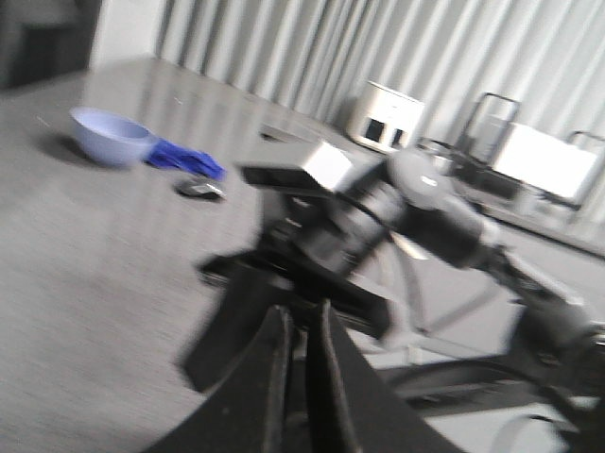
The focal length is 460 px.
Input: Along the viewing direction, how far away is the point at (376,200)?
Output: 35.2 centimetres or so.
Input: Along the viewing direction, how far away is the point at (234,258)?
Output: 35.3 centimetres or so.
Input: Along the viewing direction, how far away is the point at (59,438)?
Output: 37.1 centimetres or so.
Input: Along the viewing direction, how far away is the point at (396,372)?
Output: 43.1 centimetres or so.
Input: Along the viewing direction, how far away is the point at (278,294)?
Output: 29.5 centimetres or so.
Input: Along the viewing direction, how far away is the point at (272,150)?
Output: 32.9 centimetres or so.
